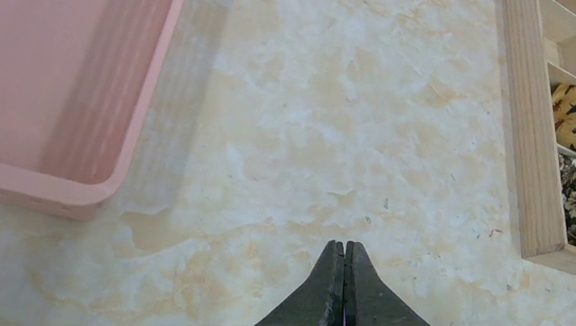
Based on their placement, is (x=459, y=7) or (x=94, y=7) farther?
(x=459, y=7)

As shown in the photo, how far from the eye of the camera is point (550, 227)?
1.340ft

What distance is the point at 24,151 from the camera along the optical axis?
28.4cm

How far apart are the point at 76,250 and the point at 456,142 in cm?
34.8

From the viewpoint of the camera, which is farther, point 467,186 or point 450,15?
point 450,15

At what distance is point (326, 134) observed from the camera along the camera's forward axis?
0.383 m

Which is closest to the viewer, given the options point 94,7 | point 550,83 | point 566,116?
point 94,7

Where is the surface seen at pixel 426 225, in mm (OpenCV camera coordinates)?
(124, 56, 392)

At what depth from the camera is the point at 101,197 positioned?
8.33 inches

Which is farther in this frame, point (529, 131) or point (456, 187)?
point (529, 131)

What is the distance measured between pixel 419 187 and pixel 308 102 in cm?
12.7

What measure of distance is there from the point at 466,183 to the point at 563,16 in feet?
1.005

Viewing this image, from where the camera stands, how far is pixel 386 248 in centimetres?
36.6

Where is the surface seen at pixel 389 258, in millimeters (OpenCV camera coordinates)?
(84, 78, 363)

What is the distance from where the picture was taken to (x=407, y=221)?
384mm

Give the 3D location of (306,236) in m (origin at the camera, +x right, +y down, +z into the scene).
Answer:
(0.015, 0.055, 0.340)

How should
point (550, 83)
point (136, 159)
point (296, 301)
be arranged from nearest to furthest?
point (296, 301), point (136, 159), point (550, 83)

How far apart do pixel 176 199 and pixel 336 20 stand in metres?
0.235

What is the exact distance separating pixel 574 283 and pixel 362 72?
0.322 metres

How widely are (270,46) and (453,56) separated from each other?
22.4cm

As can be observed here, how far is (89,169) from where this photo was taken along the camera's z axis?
0.295 metres

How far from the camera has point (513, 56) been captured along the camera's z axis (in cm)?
52.7

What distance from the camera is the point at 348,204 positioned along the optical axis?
366 millimetres
